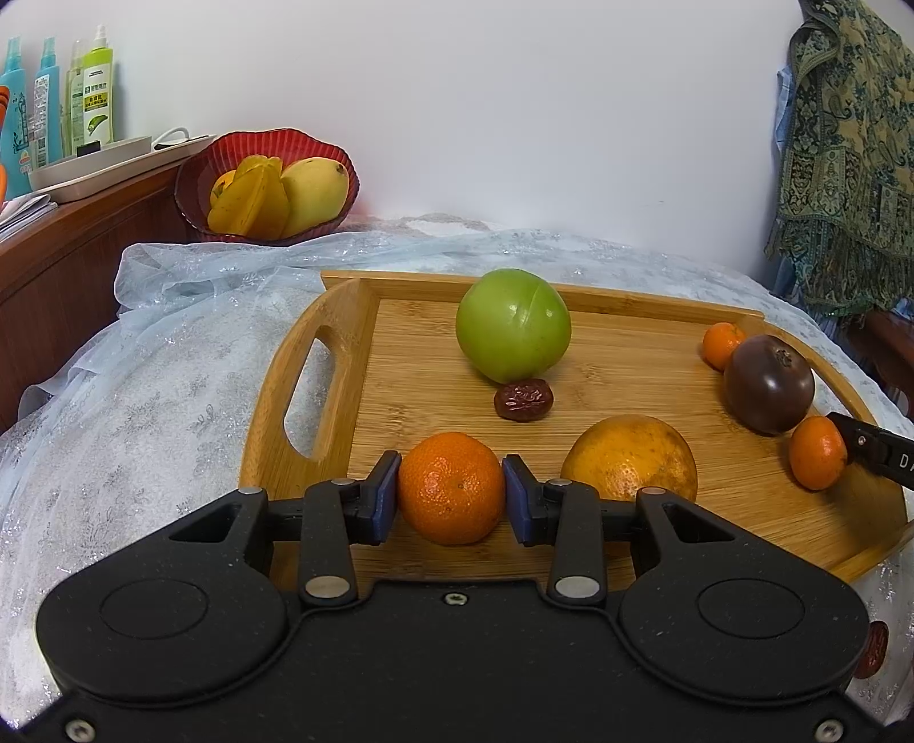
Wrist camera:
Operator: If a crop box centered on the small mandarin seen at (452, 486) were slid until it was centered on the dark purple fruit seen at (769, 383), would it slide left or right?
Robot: right
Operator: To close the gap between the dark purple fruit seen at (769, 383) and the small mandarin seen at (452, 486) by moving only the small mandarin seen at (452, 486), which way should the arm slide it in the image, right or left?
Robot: right
